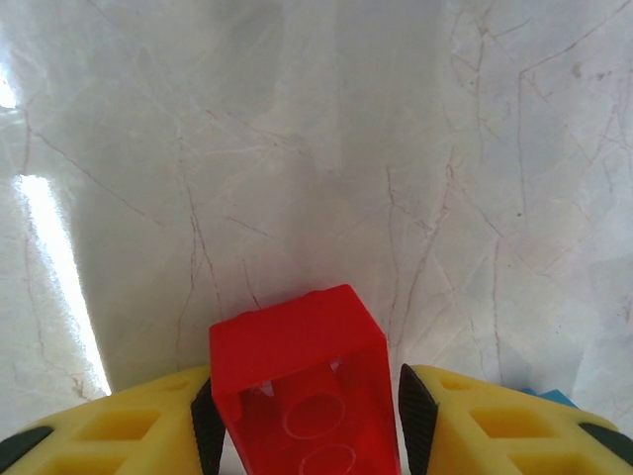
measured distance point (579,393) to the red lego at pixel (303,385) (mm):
123
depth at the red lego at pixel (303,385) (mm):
72
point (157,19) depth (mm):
61
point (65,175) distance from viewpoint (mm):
66
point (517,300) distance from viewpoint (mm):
110
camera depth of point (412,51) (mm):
74
